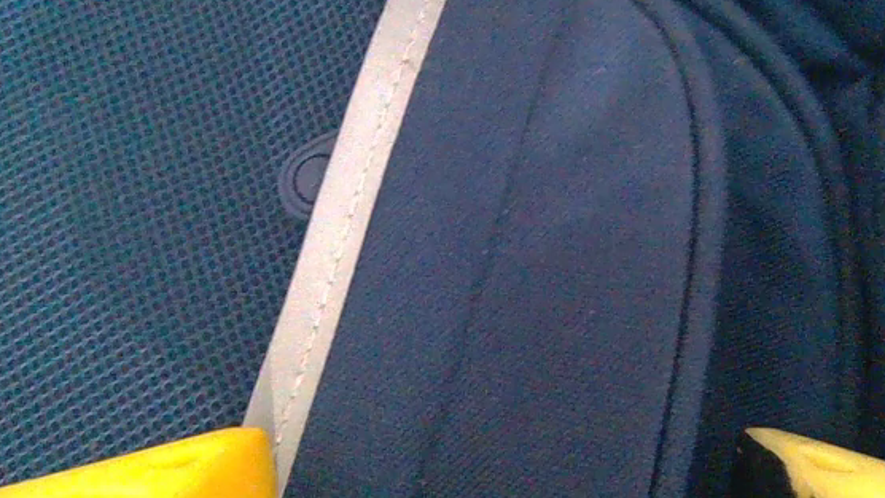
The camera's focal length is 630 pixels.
Which way sideways should the backpack seen at column 592, row 151 move so that it sits halfway across the photo horizontally? Answer in JSON.

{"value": "left"}

I need the gripper to get away from the backpack seen at column 592, row 151. In the image, should it go down or up? Answer in JSON.

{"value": "down"}

